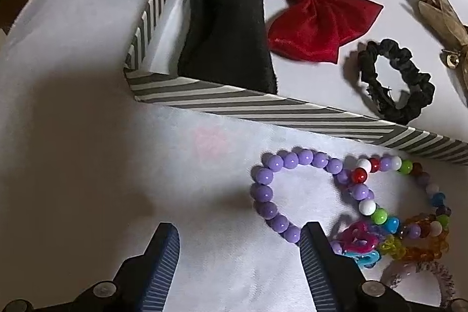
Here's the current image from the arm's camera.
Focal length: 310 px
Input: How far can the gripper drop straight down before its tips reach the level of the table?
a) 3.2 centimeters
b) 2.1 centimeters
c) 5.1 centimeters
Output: a)
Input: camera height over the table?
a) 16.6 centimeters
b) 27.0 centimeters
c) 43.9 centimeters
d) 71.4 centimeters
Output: a)
